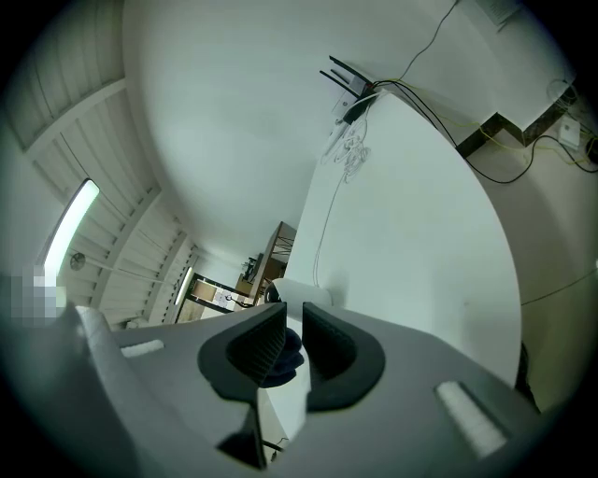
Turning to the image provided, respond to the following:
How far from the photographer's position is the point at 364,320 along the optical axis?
7.5 centimetres

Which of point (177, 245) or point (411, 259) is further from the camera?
point (177, 245)

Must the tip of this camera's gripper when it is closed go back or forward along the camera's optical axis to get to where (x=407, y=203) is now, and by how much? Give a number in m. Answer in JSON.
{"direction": "forward", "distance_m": 0.056}

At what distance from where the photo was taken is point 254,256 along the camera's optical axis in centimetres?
290.7

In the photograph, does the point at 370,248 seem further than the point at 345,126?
No

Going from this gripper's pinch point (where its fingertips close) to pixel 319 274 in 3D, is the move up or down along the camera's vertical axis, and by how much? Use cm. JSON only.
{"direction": "down", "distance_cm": 3.6}

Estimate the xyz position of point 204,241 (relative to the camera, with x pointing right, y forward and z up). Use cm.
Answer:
(-226.6, 300.5, -10.6)

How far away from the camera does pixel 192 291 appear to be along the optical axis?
3459mm

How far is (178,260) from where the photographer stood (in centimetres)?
298.4

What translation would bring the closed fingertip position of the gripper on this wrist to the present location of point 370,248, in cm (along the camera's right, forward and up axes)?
(11.5, 9.8, 3.5)

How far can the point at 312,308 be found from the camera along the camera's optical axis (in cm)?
9.3

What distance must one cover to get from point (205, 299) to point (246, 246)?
105.07 inches

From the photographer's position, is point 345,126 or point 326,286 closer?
point 326,286

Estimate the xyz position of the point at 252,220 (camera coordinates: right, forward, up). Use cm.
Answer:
(-60.7, 177.9, 20.8)

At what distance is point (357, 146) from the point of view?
1.243ft

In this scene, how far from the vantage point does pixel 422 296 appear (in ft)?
0.345

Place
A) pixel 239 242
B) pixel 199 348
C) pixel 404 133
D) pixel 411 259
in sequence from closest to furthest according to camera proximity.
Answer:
pixel 199 348 < pixel 411 259 < pixel 404 133 < pixel 239 242

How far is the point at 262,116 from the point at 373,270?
3.336ft

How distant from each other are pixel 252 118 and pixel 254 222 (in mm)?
1251

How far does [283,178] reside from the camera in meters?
1.130

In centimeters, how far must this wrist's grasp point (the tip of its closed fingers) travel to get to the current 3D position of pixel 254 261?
313.7

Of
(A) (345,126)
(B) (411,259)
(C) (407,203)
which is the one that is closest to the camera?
(B) (411,259)

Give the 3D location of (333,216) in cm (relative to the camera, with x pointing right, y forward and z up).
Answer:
(9.0, 37.6, 5.6)

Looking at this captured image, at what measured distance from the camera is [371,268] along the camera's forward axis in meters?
0.188

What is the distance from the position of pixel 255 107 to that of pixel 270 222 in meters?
1.230

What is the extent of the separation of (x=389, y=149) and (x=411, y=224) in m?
0.187

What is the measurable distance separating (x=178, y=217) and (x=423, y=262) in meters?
3.319
